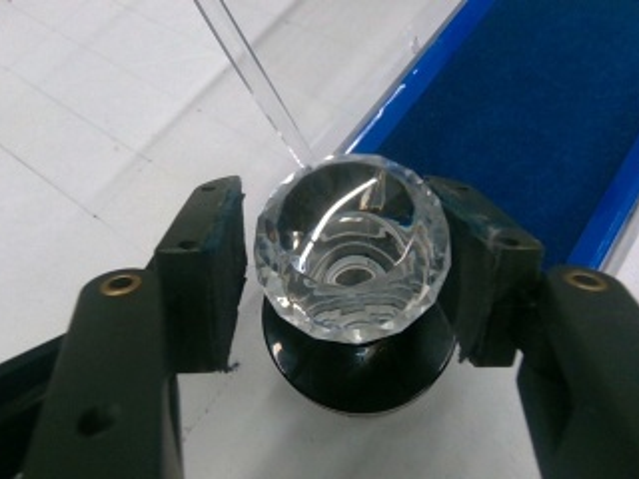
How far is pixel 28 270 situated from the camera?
0.513 feet

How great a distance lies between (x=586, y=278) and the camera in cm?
7.6

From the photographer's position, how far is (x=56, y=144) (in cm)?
18.2

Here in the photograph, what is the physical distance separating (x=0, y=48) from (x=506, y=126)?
9.43 inches

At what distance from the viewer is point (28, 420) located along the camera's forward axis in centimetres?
6.2

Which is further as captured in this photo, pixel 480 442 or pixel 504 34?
pixel 504 34

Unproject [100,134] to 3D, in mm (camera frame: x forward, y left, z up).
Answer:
(181, 93, 44)

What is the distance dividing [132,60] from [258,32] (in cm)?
6.0

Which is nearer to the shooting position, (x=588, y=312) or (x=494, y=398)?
(x=588, y=312)

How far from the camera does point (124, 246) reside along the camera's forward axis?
0.514 ft

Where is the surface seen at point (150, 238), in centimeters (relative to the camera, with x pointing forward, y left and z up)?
(15.7, 6.2, 0.0)

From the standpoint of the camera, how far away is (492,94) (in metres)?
0.150

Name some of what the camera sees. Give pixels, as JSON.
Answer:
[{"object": "faceted clear knob", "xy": [350, 248]}]

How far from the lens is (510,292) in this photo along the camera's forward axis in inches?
3.10

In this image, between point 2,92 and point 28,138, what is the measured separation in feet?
0.118

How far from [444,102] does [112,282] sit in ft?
0.401

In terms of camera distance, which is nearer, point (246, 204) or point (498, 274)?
point (498, 274)

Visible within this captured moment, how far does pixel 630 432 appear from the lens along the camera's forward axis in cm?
4.9
